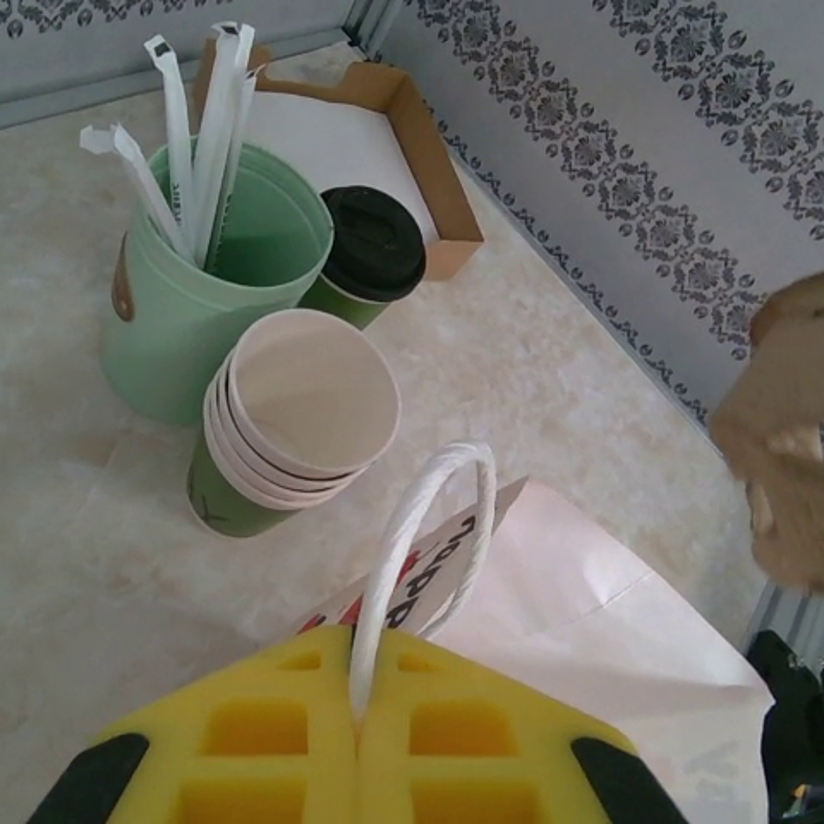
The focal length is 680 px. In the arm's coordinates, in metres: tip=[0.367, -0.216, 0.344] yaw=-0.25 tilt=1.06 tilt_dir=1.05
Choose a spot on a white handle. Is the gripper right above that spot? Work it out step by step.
White handle: pixel (378, 601)
Where the gripper would land: (89, 779)
Gap right in the picture ≈ -0.005 m, ignoring height (the point only appears right of the landing spot because of the viewpoint)
Gap up in the picture ≈ 0.004 m
Picture right, in the arm's axes = (cos(yaw), sin(yaw)) = (cos(-0.25), sin(-0.25)) = (0.969, -0.247)
Picture up, in the arm's axes = (-sin(yaw), cos(yaw)) = (0.247, 0.969)
Move = gap right * picture right + gap up * picture up = -0.005 * (0.969, -0.247) + 0.004 * (0.247, 0.969) = (-0.004, 0.005) m
New position = tip + move = (0.367, -0.216) + (-0.004, 0.005) = (0.363, -0.211) m
Length of the move = sqrt((-0.004)^2 + 0.005^2) = 0.006 m
Lined up (within 0.02 m)? 0.006 < 0.02, so yes
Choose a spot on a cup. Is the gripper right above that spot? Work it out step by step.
Cup: pixel (177, 318)
Where the gripper would land: (89, 779)
Gap right in the picture ≈ -0.011 m, ignoring height (the point only appears right of the landing spot because of the viewpoint)
Gap up in the picture ≈ 0.211 m
Picture right, in the arm's axes = (cos(yaw), sin(yaw)) = (cos(-0.25), sin(-0.25)) = (0.969, -0.247)
Picture up, in the arm's axes = (-sin(yaw), cos(yaw)) = (0.247, 0.969)
Move = gap right * picture right + gap up * picture up = -0.011 * (0.969, -0.247) + 0.211 * (0.247, 0.969) = (0.041, 0.207) m
New position = tip + move = (0.367, -0.216) + (0.041, 0.207) = (0.408, -0.009) m
Length of the move = sqrt(0.041^2 + 0.207^2) = 0.211 m
Lined up (within 0.02 m)? 0.211 >= 0.02, so no
